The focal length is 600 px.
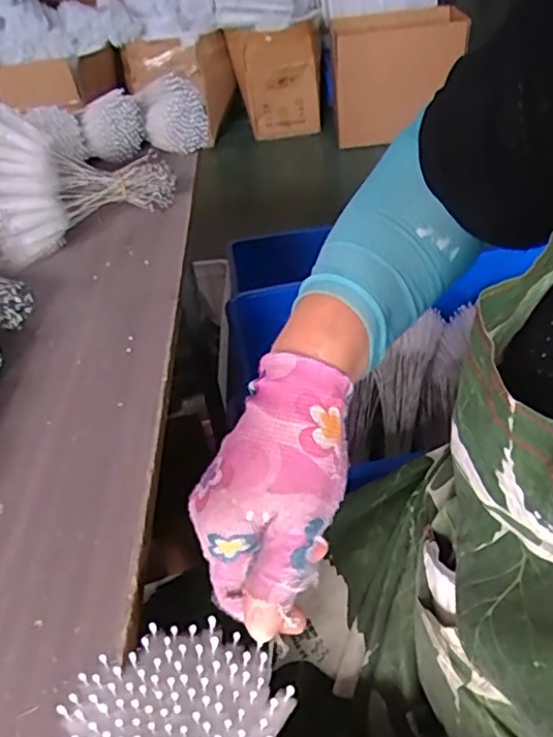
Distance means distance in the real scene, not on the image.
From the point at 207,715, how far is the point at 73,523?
18.3cm

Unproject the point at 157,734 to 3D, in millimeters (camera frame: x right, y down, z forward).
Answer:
(-50, 153, 248)

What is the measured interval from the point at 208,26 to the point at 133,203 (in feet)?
6.237

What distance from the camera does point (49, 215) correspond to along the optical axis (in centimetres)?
66.2

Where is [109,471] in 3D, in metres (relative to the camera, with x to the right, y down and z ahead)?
(-0.119, 0.074, 0.433)

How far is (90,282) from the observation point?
0.640 meters

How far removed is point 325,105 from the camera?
7.989 feet

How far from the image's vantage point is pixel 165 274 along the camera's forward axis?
632 mm

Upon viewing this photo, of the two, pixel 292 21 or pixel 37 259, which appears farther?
pixel 292 21

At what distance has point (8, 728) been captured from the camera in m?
0.298

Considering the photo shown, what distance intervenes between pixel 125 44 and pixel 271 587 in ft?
8.487

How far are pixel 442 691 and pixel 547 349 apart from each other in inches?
8.25

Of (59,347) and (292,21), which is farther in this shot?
(292,21)

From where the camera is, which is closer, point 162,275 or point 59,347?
point 59,347

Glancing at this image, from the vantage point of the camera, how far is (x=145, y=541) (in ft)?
1.249

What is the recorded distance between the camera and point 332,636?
401 mm

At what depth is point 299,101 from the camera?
241.0 centimetres

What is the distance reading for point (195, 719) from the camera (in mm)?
251

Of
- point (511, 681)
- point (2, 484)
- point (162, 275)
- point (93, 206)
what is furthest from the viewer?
point (93, 206)

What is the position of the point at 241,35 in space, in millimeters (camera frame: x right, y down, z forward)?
(-127, -1232, 2301)

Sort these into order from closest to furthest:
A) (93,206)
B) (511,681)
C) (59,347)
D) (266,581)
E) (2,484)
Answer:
(511,681) < (266,581) < (2,484) < (59,347) < (93,206)

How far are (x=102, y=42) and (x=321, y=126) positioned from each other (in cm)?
88.6
